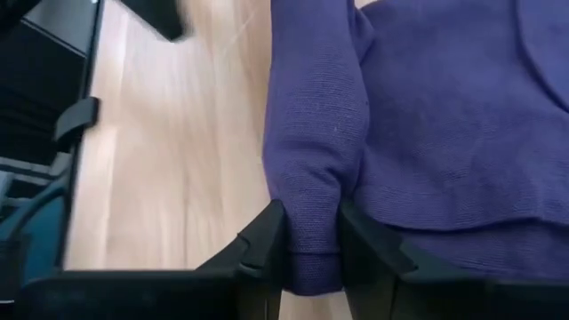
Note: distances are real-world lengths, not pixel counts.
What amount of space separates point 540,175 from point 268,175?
0.316 feet

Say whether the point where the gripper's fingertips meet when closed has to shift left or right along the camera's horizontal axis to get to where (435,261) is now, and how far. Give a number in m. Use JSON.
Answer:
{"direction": "right", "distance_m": 0.023}

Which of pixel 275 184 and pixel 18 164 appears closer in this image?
pixel 275 184

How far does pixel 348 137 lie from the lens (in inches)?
3.99

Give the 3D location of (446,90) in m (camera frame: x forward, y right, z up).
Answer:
(0.121, 0.068, 0.030)

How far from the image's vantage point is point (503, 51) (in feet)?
0.392

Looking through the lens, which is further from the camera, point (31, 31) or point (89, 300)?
point (31, 31)

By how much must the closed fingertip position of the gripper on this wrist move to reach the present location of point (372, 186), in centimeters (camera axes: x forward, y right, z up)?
(0.7, 2.4, 0.9)

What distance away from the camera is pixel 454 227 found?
105 mm

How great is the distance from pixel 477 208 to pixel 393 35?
86 mm

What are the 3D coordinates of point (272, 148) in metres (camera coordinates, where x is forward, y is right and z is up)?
(0.103, -0.004, 0.004)

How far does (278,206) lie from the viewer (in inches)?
3.79

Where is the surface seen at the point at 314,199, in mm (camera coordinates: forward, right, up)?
(93, 9, -12)

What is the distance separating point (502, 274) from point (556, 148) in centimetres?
5.0

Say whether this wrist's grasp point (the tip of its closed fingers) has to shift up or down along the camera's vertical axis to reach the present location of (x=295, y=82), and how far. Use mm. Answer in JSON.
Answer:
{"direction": "up", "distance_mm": 47}

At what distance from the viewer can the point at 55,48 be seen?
20.1 centimetres

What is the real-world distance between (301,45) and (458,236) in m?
0.092

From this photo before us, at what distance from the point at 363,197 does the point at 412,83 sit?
56mm

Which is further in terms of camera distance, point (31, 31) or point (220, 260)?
point (31, 31)

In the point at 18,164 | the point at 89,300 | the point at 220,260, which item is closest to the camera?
the point at 89,300

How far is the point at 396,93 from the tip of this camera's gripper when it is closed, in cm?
6.5

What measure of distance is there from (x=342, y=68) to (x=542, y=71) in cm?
7.8

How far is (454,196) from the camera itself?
10.8cm

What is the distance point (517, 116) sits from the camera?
0.110 m

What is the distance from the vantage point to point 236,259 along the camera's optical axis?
6.3 centimetres

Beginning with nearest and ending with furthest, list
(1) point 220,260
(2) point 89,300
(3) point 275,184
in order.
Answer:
(2) point 89,300
(1) point 220,260
(3) point 275,184

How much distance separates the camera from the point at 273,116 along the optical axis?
0.106 m
